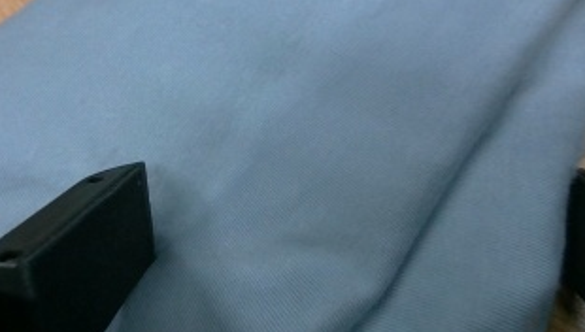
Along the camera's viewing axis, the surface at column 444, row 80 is 0.084 m out.
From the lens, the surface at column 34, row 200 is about 0.091 m away.
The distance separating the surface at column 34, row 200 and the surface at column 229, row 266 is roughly 0.048 m.
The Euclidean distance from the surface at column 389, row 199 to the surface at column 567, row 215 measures 0.034 m.
